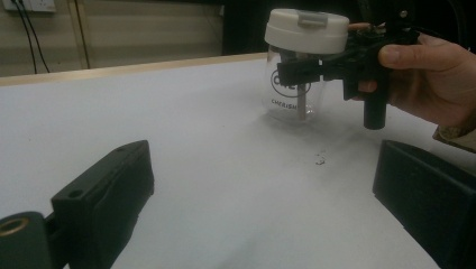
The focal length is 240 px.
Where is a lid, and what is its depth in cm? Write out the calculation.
Position in the image: (307, 31)
Edge pixels: (266, 27), (346, 35)
Apparent size = √((346 - 266)² + (35 - 27)²) = 80 px
Physical size ≈ 7.8 cm
Depth = focal length × physical size / apparent size = 240 × 7.8 / 80 = 23.4 cm
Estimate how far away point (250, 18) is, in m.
1.439
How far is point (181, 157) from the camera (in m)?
0.231
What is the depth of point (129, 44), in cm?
140.3
